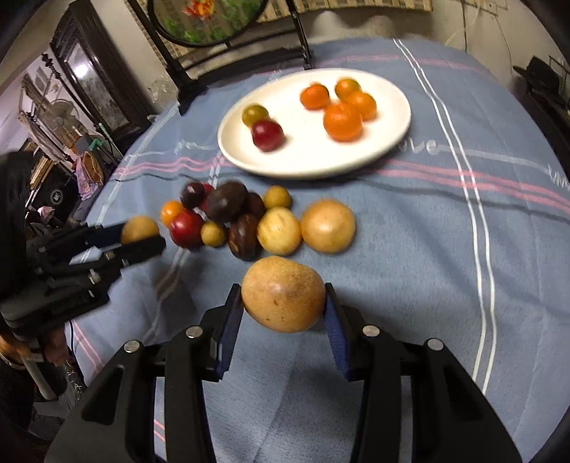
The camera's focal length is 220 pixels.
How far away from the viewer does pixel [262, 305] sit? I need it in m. approx. 0.098 m
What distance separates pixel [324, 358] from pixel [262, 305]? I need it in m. approx. 0.082 m
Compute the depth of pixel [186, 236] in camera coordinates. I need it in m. approx. 0.216 m
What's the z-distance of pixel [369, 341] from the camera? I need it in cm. approx. 7.0 cm
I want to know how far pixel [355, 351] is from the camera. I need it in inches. approx. 2.7 in
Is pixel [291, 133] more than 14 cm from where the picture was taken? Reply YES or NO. YES
